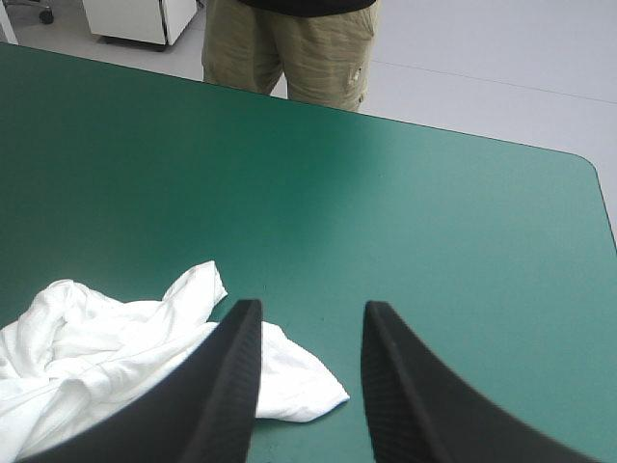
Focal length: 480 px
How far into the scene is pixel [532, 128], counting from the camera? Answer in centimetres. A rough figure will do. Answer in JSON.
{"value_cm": 200}
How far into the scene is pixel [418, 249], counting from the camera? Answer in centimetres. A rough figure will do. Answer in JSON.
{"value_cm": 58}
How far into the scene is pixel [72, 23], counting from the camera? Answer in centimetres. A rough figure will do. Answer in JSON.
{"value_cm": 252}
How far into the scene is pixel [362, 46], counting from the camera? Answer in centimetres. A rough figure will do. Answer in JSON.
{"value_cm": 97}
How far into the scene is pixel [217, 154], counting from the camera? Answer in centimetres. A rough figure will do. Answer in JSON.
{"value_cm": 67}
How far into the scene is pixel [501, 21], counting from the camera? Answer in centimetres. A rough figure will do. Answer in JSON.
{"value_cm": 266}
